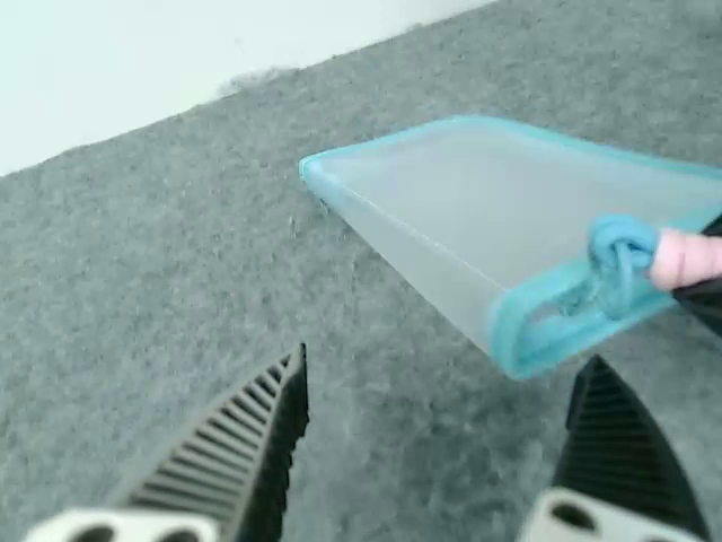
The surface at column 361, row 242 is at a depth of 31 cm.
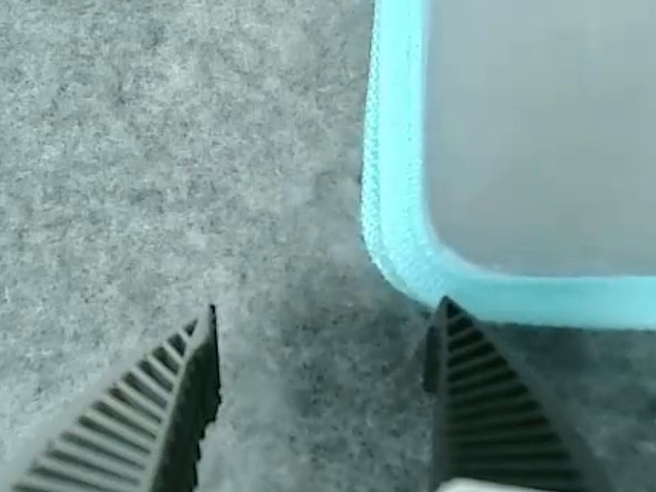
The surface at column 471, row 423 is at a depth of 10 cm.
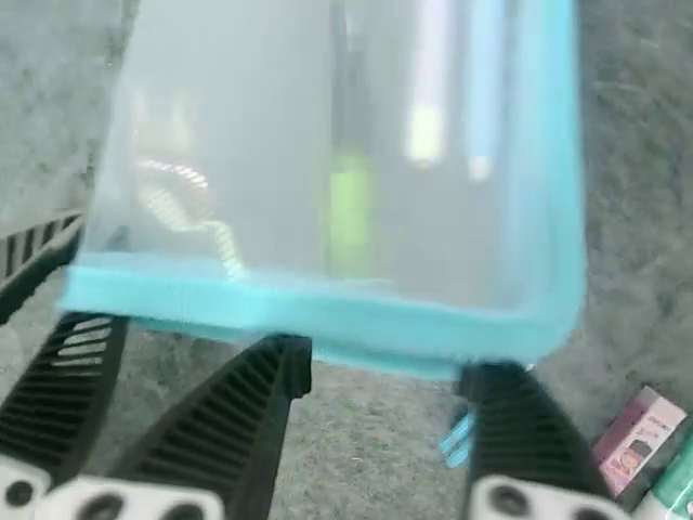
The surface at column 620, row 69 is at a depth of 21 cm.
